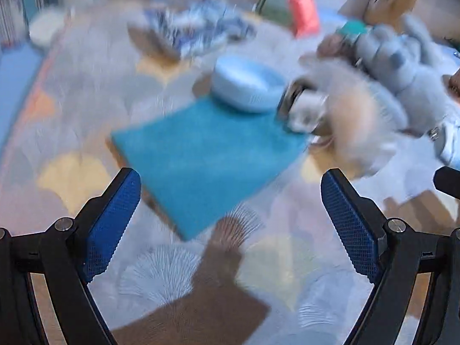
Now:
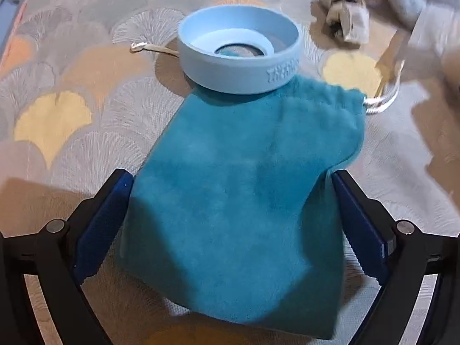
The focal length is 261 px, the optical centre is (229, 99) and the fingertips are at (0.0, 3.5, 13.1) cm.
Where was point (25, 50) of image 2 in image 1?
[50, 107]
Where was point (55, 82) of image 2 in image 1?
[78, 144]
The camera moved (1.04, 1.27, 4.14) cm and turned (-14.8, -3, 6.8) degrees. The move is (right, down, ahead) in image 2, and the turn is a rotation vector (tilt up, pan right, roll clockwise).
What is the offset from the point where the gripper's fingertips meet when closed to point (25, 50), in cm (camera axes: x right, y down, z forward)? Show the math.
Match in image 1: (50, 107)
Lens distortion: too large to triangulate
Depth by eye ~ 15.8 cm
Right of the camera ~ -16.1 cm
Down from the camera ~ -3.9 cm
Offset = (right, down, depth) - fingertips = (-16.1, -3.9, 15.8) - (0.0, 3.5, 13.1) = (-16.1, -7.4, 2.7) cm
Between the fingers? no
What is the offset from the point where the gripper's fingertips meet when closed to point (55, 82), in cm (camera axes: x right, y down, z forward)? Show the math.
Match in image 1: (78, 144)
Lens distortion: too large to triangulate
Depth by eye ~ 14.4 cm
Right of the camera ~ -11.4 cm
Down from the camera ~ -1.1 cm
Offset = (right, down, depth) - fingertips = (-11.4, -1.1, 14.4) - (0.0, 3.5, 13.1) = (-11.4, -4.6, 1.3) cm
Between the fingers? no
